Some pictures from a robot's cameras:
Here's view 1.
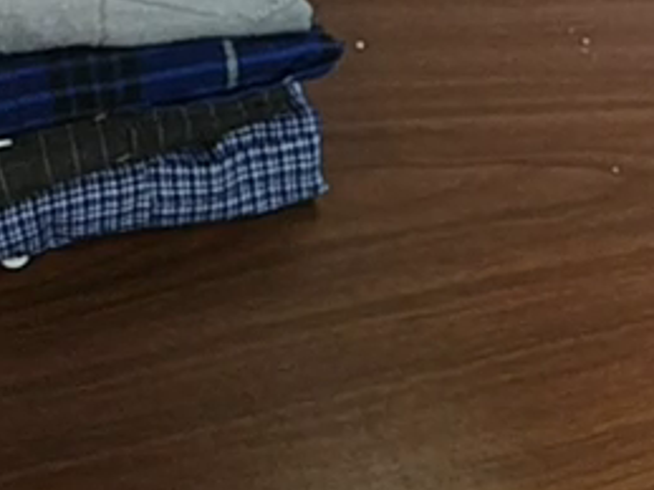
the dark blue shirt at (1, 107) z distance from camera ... 29.7 cm
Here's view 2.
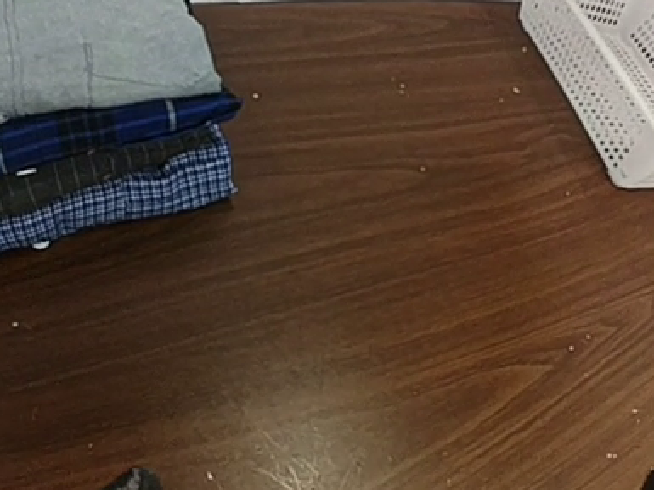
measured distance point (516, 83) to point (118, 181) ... 42.5 cm
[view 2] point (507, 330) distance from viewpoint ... 40.6 cm
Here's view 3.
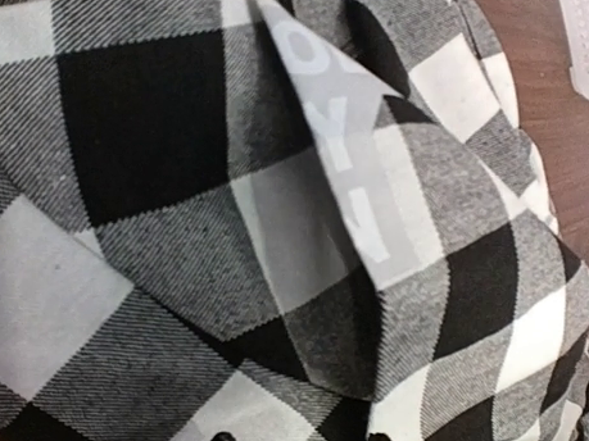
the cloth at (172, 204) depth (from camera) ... 9.6 cm
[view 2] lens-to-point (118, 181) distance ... 35.7 cm
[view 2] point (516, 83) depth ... 57.3 cm
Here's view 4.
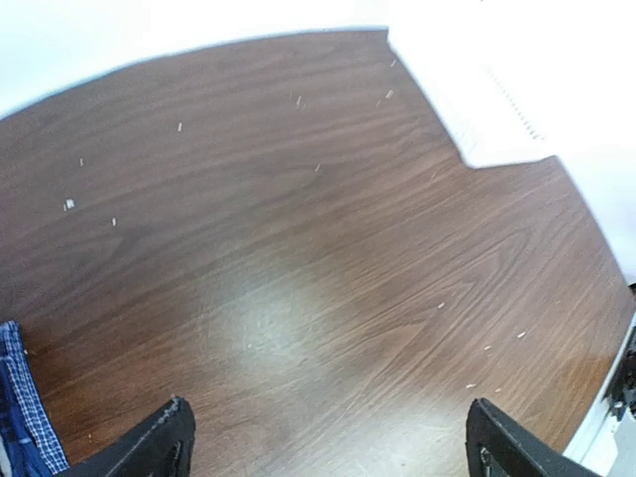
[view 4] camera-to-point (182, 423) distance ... 8.6 cm
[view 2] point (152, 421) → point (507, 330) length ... 25.6 cm
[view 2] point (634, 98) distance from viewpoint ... 43.7 cm
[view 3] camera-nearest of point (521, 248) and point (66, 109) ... point (66, 109)
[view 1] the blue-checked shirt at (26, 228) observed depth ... 34.0 cm
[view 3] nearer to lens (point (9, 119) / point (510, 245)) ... point (9, 119)
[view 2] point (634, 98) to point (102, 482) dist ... 49.8 cm
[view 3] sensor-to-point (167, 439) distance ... 9.6 cm
